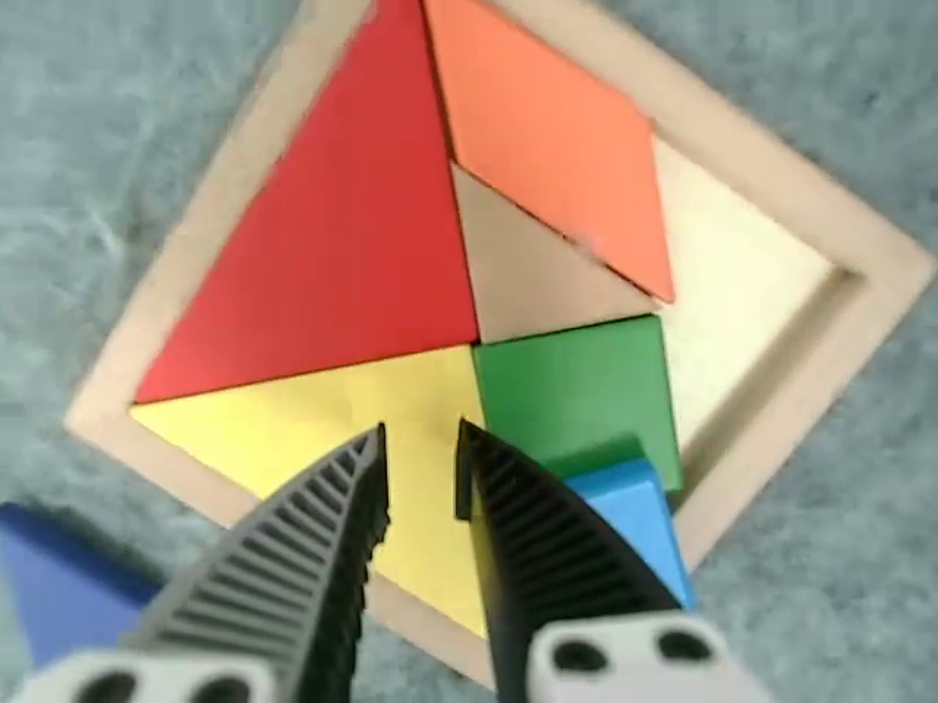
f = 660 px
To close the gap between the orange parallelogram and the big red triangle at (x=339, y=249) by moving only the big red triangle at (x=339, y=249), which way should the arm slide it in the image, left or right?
Right
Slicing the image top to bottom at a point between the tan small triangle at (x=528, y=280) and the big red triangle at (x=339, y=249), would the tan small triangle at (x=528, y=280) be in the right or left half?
Right
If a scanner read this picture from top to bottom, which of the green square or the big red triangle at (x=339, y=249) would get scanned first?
The big red triangle
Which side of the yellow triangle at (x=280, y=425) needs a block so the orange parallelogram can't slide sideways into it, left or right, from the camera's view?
Right
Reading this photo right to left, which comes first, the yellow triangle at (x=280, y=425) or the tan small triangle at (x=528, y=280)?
The tan small triangle
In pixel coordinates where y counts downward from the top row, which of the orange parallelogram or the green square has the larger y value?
The green square
